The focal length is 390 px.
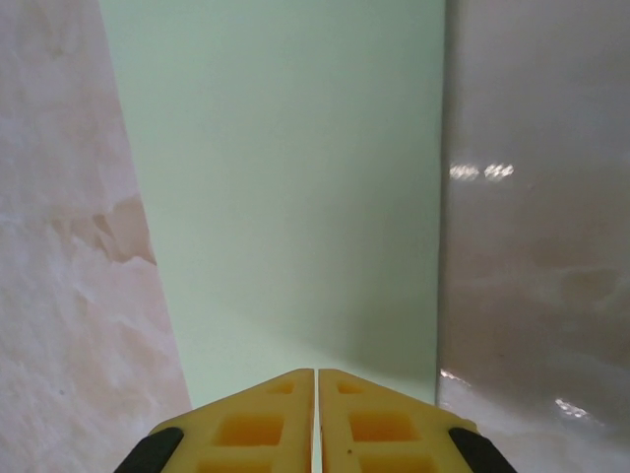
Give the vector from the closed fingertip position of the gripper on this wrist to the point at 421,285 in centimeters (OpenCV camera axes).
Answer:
(2.6, -2.4, 0.3)

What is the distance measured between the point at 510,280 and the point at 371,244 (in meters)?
0.033

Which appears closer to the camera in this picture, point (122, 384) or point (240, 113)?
point (240, 113)

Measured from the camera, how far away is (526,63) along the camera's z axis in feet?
0.249

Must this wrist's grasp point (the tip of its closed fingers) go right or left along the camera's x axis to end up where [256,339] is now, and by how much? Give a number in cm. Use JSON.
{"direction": "left", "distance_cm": 2.0}

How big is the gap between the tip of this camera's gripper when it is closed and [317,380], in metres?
0.014

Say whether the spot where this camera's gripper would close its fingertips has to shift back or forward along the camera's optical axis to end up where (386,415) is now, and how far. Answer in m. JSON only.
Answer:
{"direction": "back", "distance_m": 0.023}

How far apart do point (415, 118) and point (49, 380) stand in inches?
9.53

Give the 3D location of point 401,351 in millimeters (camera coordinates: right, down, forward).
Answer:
(23, 29, 102)

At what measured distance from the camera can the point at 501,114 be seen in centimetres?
8.0

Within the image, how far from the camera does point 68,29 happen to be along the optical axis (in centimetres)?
14.4

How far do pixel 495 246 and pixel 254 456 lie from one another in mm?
64

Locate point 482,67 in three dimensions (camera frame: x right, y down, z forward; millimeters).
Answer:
(35, -36, 80)

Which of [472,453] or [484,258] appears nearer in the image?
[472,453]

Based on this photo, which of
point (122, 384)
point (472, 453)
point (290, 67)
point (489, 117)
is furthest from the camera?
point (122, 384)

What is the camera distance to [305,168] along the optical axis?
10.6 centimetres

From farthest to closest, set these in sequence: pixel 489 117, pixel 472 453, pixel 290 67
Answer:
pixel 290 67 → pixel 489 117 → pixel 472 453

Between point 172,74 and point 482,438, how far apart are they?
0.127m

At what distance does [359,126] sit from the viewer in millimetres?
95

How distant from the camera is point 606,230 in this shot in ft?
0.246

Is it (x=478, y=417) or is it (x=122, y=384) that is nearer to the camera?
(x=478, y=417)

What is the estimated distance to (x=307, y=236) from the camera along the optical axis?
110mm

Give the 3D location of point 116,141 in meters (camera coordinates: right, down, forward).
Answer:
(-0.074, -0.037, 0.144)

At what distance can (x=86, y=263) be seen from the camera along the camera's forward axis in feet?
0.566

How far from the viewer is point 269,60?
104mm

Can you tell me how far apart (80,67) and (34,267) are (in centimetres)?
11.1

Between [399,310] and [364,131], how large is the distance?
0.046 metres
